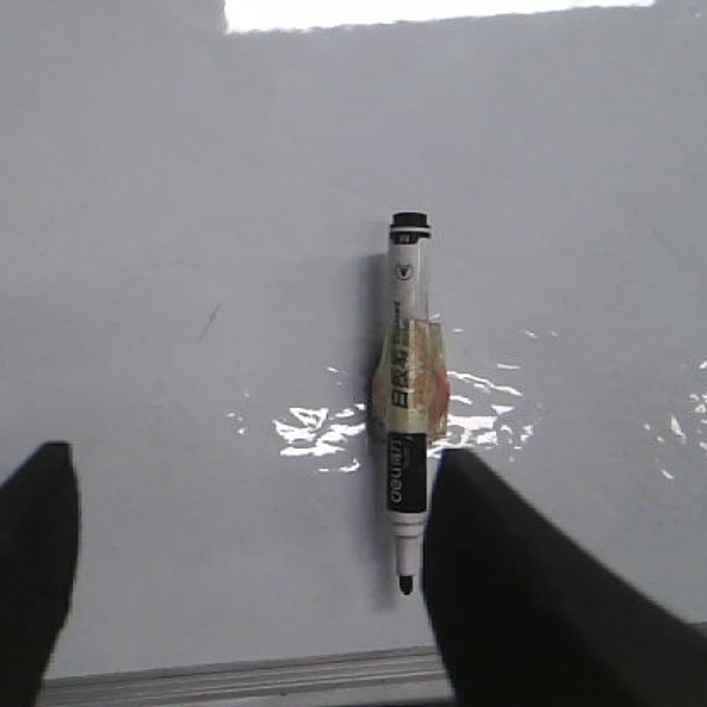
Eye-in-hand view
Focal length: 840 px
### Determine how far the end effector tips are from the marker at 410,342. In inches, please. Digits only.
7.8

### fingertips to the whiteboard at 28,206, forward component along the gripper's axis only (inches)? Digits only.
8.8

### Left or right of the gripper: the whiteboard at 28,206?
left

